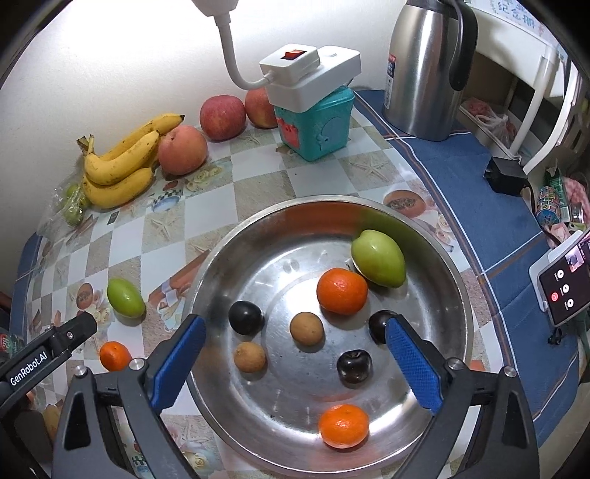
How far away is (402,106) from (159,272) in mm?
392

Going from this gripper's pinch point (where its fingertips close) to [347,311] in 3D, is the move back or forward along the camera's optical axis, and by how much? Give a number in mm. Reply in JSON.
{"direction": "forward", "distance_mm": 31}

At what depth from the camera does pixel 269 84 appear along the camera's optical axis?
168 mm

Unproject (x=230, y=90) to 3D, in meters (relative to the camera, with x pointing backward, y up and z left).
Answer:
(-0.302, 0.280, 0.109)

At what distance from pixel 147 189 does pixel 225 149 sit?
137 mm

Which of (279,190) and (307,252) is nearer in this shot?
(307,252)

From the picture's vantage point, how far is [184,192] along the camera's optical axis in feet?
0.862

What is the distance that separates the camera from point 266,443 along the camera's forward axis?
0.409 ft

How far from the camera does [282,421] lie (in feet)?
0.481

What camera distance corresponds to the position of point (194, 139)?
0.247 metres

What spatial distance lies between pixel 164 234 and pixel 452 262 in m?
0.301

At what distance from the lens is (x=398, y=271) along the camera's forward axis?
0.162 metres

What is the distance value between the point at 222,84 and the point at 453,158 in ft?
1.269

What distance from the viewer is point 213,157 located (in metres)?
0.291

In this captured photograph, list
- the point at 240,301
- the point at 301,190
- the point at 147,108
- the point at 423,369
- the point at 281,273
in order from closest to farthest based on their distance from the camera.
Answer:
1. the point at 423,369
2. the point at 240,301
3. the point at 281,273
4. the point at 301,190
5. the point at 147,108

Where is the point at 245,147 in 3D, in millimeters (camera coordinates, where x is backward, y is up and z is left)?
(-291, 151, 69)

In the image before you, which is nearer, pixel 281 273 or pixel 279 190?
pixel 281 273

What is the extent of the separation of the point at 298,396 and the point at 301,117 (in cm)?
25.9

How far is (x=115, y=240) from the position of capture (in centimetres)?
24.5

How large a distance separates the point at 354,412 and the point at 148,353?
0.199m

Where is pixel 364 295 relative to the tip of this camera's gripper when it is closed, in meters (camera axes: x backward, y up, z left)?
(-0.027, 0.006, -0.050)

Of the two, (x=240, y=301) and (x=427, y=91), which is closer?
(x=240, y=301)

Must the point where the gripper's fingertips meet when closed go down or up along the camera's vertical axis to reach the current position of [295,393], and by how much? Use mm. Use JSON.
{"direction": "down", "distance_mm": 77}

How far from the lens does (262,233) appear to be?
198mm

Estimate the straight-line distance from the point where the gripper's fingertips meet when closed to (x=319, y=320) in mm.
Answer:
42

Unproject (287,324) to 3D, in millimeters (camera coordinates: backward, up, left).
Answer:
(-184, -59, 6)

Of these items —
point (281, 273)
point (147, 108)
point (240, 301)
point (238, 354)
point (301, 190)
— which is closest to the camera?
point (238, 354)
